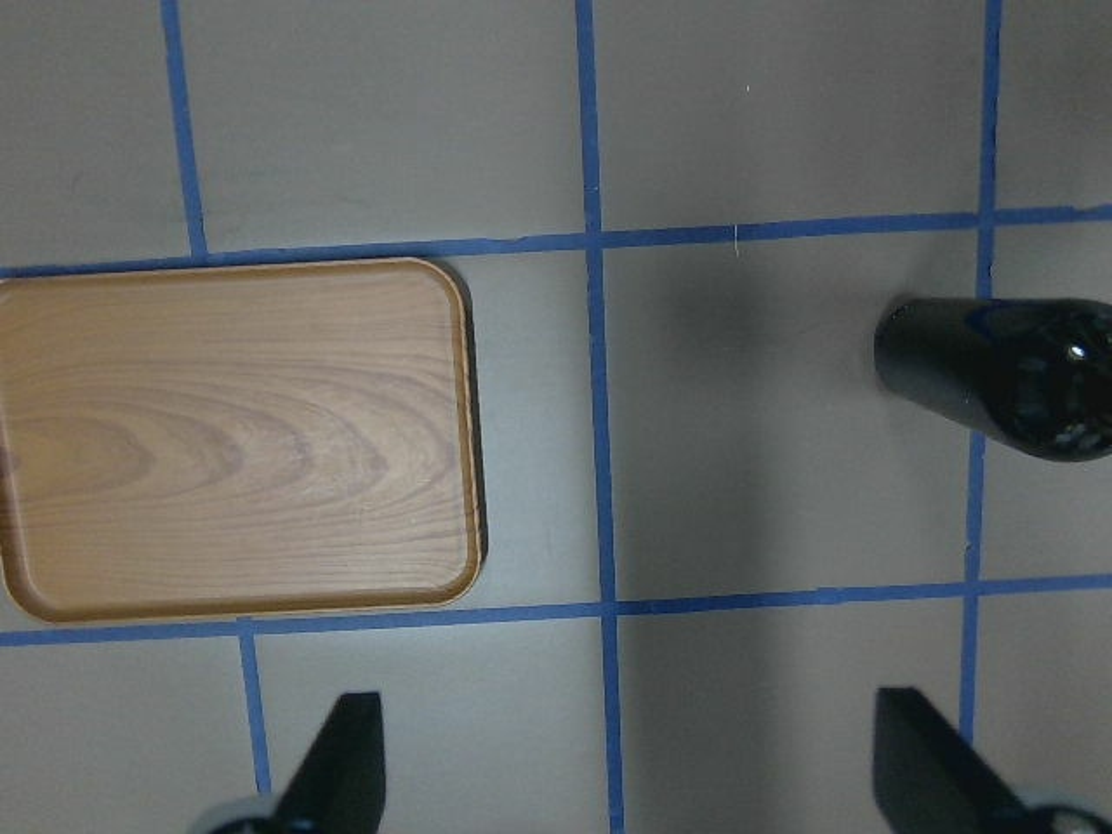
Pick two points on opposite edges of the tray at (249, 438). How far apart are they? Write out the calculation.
Actual size ≈ 22.4 cm
Opposite edges: (228, 268), (245, 611)
Apparent size = sqrt((245 - 228)^2 + (611 - 268)^2) = 343 px
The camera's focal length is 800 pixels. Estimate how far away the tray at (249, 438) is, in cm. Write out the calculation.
Distance from the camera = focal length * actual size / apparent size = 800 * 22.4 / 343 = 52.2 cm
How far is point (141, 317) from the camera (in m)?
0.501
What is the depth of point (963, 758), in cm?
12.0
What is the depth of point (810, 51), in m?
0.477
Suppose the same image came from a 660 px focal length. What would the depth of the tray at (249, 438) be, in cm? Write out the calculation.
Distance from the camera = focal length * actual size / apparent size = 660 * 22.4 / 343 = 43.1 cm
